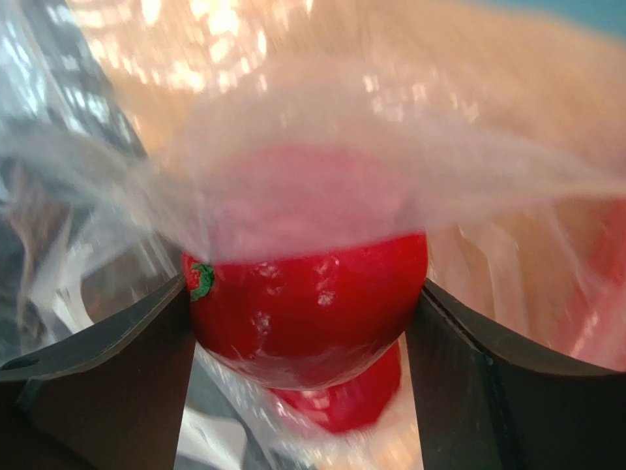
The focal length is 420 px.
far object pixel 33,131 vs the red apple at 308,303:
Pixel 33,131.
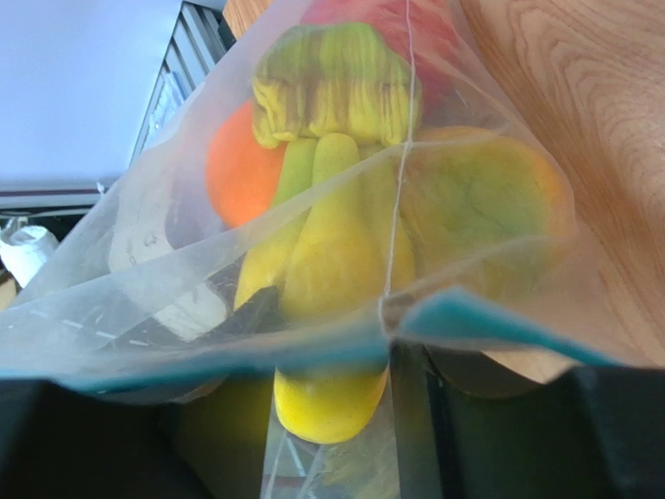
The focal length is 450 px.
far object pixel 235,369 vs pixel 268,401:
Pixel 268,401.
